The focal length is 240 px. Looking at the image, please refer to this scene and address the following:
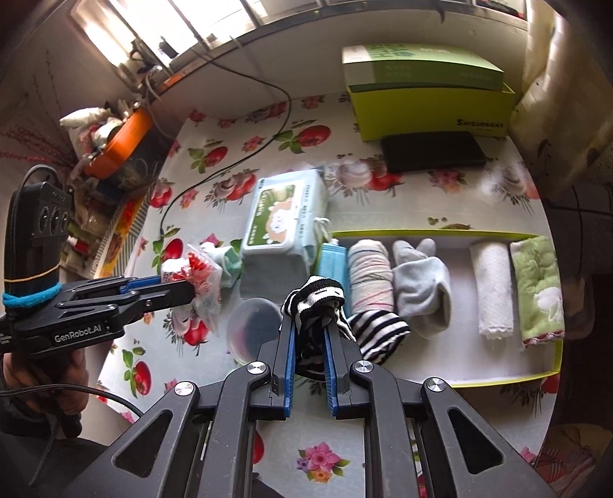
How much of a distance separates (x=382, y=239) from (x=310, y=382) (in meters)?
0.18

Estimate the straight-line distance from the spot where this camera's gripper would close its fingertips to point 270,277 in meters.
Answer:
0.14

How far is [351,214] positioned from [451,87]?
251mm

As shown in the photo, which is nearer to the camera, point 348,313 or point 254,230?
point 348,313

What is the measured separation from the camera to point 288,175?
0.945 ft

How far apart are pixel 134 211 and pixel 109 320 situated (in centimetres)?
65.0

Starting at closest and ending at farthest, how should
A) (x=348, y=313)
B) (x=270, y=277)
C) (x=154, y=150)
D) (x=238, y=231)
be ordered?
(x=348, y=313) < (x=270, y=277) < (x=238, y=231) < (x=154, y=150)

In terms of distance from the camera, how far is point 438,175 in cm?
27.9

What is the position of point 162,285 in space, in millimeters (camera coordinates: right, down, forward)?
(-104, 18, 147)

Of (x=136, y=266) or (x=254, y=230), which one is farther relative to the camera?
(x=136, y=266)

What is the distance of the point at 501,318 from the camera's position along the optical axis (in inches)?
6.43

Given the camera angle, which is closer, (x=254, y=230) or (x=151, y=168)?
(x=254, y=230)

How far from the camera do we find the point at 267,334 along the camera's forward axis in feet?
0.72

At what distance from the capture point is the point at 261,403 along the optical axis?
0.07 metres

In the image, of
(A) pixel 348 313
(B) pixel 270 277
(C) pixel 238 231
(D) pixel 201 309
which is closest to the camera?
(D) pixel 201 309

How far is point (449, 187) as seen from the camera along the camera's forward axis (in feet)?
0.88

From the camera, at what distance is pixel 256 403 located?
0.07 metres

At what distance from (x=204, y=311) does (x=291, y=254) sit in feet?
0.34

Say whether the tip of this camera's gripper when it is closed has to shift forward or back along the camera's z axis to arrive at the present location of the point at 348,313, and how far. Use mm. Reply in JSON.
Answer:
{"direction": "forward", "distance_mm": 99}

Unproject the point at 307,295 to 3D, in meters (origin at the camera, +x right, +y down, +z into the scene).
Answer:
(0.001, 0.016, 0.109)

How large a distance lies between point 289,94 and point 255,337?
52.1cm

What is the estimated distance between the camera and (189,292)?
0.531 feet

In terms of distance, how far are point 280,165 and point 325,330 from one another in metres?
0.36

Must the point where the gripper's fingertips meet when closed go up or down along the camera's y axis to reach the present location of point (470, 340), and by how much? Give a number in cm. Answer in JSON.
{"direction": "down", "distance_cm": 4.6}

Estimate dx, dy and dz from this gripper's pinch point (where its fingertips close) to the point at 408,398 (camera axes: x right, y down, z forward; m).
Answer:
(0.033, 0.010, -0.065)

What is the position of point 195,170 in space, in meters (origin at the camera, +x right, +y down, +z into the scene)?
(-0.267, -0.218, 0.499)

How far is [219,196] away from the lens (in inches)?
16.58
